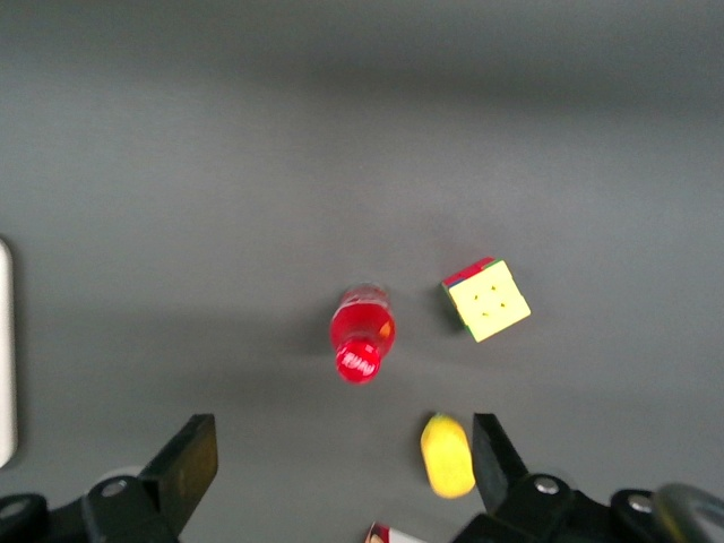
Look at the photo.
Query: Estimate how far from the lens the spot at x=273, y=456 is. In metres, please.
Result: 0.466 metres
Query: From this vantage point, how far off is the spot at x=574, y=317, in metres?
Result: 0.449 metres
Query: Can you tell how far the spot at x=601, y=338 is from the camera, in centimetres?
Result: 45.1 centimetres
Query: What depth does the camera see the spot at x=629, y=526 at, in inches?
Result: 3.3 inches
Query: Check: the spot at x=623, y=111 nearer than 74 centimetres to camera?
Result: yes
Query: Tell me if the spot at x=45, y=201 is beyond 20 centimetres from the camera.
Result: yes
